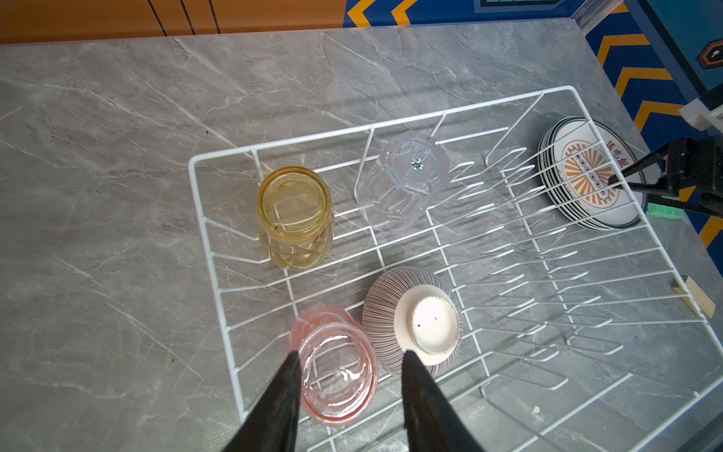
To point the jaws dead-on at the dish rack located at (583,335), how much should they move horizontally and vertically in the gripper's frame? right 33.5 cm, down 21.1 cm
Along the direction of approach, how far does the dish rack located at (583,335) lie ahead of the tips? 19.1 cm
